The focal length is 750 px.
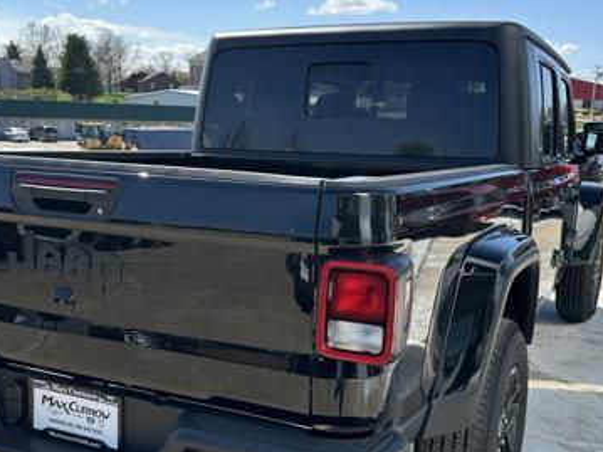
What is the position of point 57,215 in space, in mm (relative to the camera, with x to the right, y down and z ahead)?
(-751, -32, 2290)

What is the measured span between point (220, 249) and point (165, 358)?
0.39 m

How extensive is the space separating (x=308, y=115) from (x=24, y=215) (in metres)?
1.99

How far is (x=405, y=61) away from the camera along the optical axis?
3.77 m

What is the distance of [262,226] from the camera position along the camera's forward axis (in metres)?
2.02

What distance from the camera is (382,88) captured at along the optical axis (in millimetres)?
3853

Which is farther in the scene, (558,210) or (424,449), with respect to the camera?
(558,210)

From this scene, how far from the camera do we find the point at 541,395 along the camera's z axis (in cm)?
481

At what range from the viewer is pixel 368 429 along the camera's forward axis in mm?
2053

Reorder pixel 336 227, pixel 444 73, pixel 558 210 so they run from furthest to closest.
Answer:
pixel 558 210 > pixel 444 73 > pixel 336 227

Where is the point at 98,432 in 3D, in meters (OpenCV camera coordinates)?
(-0.66, 0.67, 2.35)

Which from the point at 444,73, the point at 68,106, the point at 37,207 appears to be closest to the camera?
the point at 37,207

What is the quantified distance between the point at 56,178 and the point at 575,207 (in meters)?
3.76

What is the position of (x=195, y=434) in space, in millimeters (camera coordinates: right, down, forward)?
(-297, 585, 2056)

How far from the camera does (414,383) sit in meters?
2.24

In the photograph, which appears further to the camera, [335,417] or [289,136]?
[289,136]

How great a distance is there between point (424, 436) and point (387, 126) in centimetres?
187

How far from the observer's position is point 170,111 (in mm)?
69504

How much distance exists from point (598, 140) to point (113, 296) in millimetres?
4330

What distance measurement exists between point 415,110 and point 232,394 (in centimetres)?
207

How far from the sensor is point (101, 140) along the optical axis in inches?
2088

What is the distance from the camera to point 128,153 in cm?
412

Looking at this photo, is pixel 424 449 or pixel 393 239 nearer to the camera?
pixel 393 239
